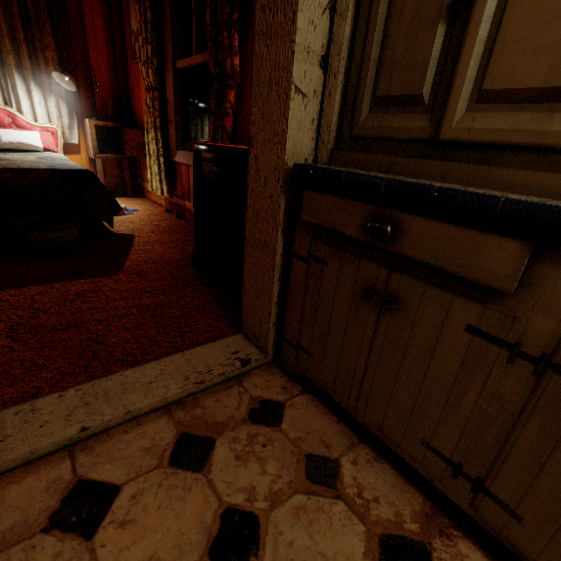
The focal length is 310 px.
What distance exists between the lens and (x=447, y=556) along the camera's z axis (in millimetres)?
732

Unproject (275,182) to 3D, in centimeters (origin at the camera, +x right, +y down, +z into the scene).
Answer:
(-2, -33, 108)

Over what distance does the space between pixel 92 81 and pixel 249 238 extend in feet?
12.7

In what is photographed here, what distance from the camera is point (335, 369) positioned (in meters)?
1.04

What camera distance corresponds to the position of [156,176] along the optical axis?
11.4 feet

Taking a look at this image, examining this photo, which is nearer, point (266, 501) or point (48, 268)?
point (266, 501)

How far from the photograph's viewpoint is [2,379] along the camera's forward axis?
1136mm

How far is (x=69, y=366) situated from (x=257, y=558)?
98 cm

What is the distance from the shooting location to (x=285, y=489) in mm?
852

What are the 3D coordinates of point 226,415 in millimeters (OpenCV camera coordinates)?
(-184, 466, 1068)

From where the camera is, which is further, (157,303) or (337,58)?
(157,303)

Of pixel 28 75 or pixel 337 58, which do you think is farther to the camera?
pixel 28 75

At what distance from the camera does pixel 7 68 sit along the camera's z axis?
11.3ft

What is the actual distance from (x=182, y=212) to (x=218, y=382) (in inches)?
107

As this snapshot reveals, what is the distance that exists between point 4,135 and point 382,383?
433cm

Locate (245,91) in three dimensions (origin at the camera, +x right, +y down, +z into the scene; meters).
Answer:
(-0.25, -1.32, 2.24)

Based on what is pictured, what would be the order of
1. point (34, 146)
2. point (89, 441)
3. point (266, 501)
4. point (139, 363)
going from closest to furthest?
point (266, 501), point (89, 441), point (139, 363), point (34, 146)

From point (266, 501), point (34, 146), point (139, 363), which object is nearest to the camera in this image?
point (266, 501)

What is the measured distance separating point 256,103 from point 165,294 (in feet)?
3.88

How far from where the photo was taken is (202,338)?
147cm

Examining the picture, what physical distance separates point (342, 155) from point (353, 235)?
34 centimetres

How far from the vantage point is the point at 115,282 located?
76.1 inches

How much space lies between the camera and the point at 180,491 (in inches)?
32.4
